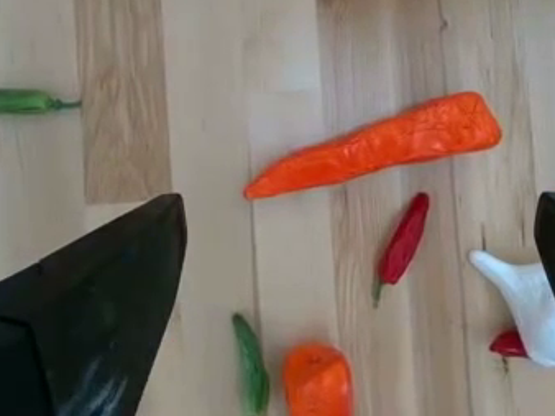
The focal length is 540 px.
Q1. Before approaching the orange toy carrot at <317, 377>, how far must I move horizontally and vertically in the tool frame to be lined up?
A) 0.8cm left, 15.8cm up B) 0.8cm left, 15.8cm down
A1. B)

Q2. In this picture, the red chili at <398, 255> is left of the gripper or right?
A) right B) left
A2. A)

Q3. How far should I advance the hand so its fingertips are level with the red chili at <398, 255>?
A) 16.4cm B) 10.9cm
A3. A)

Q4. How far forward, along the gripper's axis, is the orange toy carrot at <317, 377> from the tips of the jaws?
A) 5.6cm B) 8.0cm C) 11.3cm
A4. C)

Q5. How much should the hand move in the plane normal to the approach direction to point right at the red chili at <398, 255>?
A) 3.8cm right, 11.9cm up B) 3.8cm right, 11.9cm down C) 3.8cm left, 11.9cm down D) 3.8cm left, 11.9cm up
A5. B)

